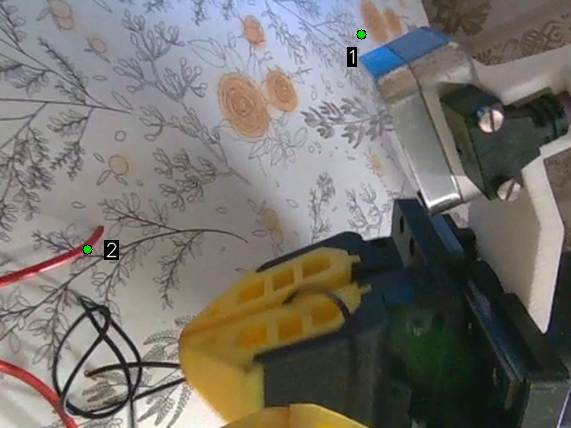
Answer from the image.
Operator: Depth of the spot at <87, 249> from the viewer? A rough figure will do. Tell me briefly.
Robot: The scene depth at the spot at <87, 249> is 20 cm.
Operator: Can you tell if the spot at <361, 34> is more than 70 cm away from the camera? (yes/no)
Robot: no
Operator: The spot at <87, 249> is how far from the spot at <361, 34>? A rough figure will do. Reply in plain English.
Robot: Straight-line distance, the spot at <361, 34> to the spot at <87, 249>: 32 cm.
